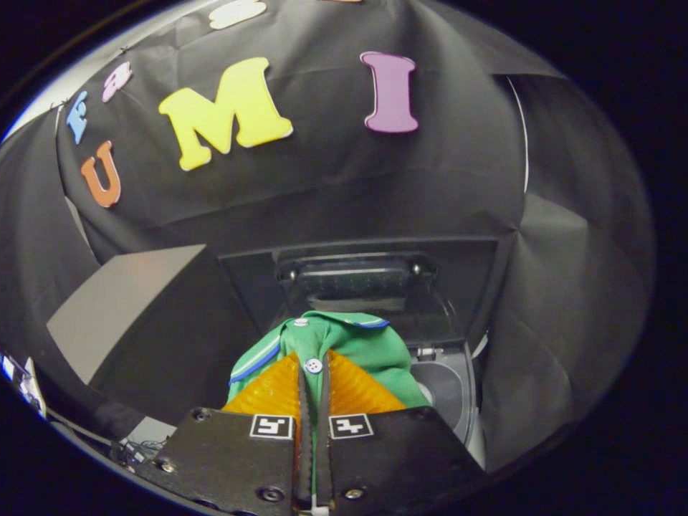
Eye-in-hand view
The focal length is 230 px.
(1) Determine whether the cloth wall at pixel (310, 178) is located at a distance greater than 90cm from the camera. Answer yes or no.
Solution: No
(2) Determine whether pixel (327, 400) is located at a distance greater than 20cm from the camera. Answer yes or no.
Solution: No
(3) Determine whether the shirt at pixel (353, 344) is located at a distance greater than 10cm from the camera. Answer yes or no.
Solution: Yes
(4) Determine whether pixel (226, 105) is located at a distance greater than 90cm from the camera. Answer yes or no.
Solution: No
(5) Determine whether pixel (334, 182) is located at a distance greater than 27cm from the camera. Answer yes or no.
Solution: Yes
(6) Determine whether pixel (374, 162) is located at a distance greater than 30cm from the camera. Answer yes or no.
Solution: Yes
